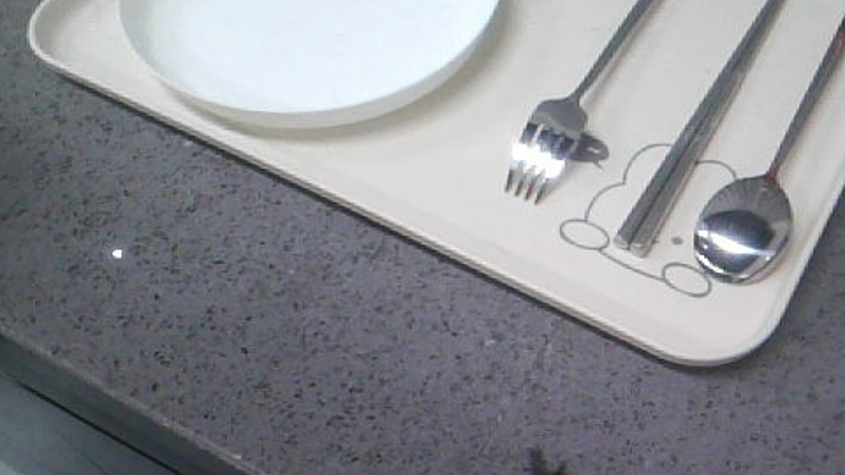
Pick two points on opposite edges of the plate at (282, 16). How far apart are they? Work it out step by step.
Real size ≈ 17.7 cm
Edge pixels: (120, 17), (492, 17)
Apparent size = 492 − 120 = 372 px
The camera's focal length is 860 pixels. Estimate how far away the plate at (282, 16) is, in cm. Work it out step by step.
Depth = focal length × real size ÷ apparent size = 860 × 17.7 ÷ 372 = 40.9 cm
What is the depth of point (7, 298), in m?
0.349
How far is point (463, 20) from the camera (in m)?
0.425
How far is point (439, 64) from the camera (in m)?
0.390
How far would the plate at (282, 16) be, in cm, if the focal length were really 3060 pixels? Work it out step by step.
Depth = focal length × real size ÷ apparent size = 3060 × 17.7 ÷ 372 = 145.6 cm
